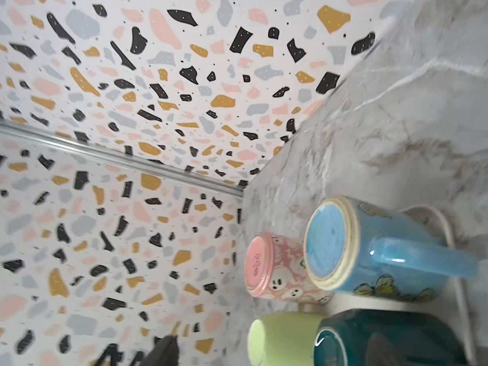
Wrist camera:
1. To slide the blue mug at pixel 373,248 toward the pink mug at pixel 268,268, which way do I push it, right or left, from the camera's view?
Left
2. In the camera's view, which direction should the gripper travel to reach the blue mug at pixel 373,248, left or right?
Right
